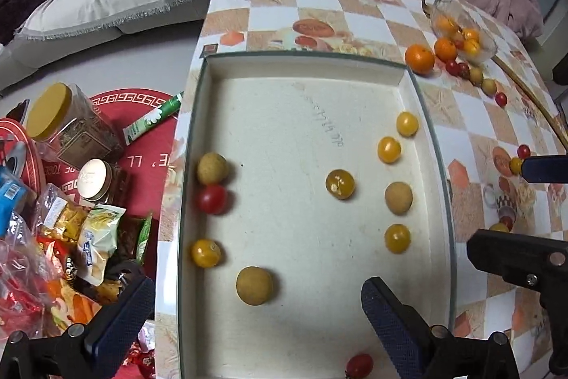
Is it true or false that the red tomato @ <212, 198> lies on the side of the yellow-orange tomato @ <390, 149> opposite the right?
True

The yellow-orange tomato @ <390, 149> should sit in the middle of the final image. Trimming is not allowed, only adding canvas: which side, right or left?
Right

